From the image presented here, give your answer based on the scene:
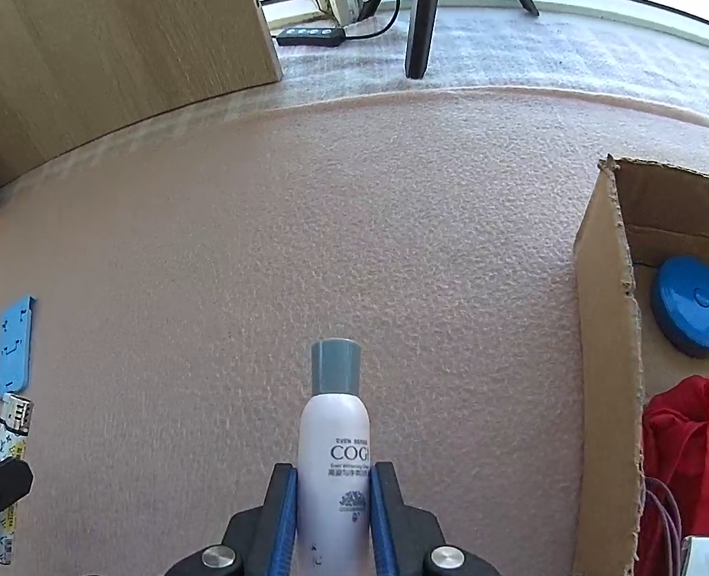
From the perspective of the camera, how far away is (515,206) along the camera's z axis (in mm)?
219

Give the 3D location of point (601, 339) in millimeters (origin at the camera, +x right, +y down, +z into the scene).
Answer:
(93, 15, 140)

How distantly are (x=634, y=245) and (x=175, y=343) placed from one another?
24.1 cm

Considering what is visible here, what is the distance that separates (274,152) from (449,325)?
17.1 centimetres

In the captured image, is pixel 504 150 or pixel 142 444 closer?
pixel 142 444

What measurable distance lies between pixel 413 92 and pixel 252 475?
10.52 inches

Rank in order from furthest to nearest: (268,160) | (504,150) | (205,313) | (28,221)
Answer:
(28,221) > (268,160) > (504,150) > (205,313)

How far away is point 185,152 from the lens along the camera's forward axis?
0.304 m

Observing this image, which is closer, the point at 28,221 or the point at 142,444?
the point at 142,444

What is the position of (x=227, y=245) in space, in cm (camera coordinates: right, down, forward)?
(-7.3, -2.6, 24.0)

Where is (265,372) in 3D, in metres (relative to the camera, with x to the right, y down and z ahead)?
(-0.042, 0.039, 0.194)

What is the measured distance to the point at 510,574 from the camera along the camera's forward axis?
13.0 cm

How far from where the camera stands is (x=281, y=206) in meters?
0.248

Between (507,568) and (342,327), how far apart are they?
129 mm

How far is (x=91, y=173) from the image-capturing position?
1.091 feet

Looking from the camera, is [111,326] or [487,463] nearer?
[487,463]

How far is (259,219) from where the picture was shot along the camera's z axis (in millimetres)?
246

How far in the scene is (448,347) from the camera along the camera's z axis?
184mm

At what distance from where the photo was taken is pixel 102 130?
0.362m

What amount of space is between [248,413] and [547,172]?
0.694 feet

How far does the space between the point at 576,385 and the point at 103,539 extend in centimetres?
24.2

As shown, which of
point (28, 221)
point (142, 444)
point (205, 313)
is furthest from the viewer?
point (28, 221)

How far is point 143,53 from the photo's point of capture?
304 millimetres
